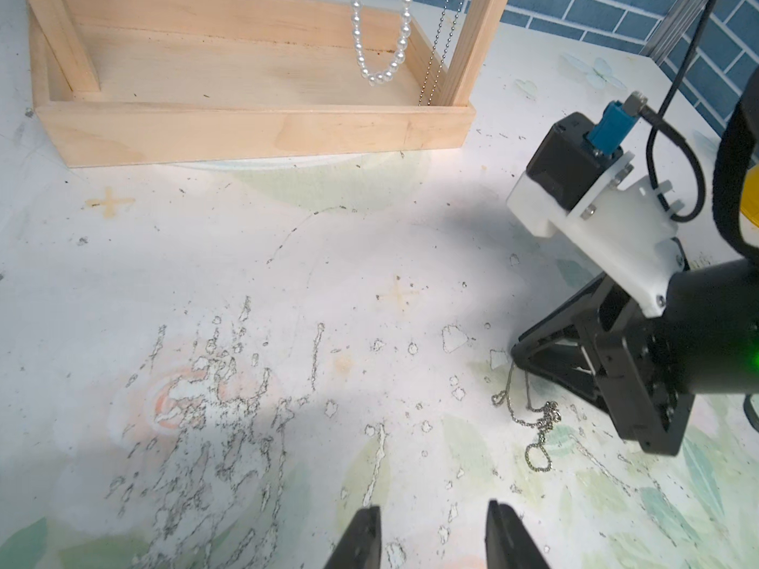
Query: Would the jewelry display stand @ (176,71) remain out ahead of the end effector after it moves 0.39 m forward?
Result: Nope.
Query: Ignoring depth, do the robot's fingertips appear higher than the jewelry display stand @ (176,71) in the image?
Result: Nope.
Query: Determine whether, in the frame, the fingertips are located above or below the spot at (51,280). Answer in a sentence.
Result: In the frame, the fingertips are below the spot at (51,280).
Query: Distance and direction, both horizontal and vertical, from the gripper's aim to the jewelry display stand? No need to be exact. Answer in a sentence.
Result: Relative to where the gripper currently aims, the jewelry display stand lies 0.20 m left and 0.11 m up.
